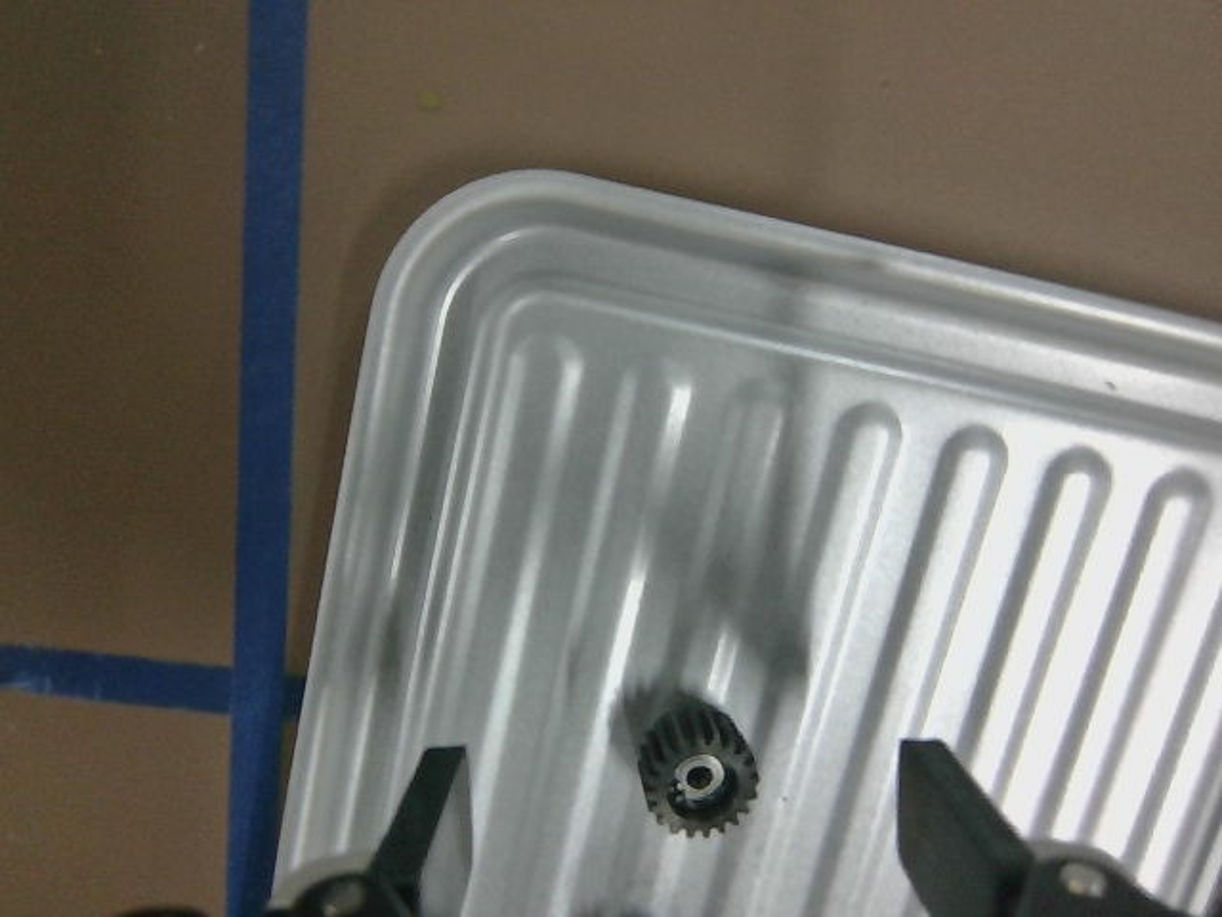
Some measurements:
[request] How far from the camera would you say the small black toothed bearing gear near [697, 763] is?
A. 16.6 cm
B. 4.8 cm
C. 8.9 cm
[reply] A
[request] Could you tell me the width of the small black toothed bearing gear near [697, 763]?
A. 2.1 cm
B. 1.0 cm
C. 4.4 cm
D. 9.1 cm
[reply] A
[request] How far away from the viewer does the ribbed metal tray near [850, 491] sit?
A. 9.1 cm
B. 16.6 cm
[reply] B
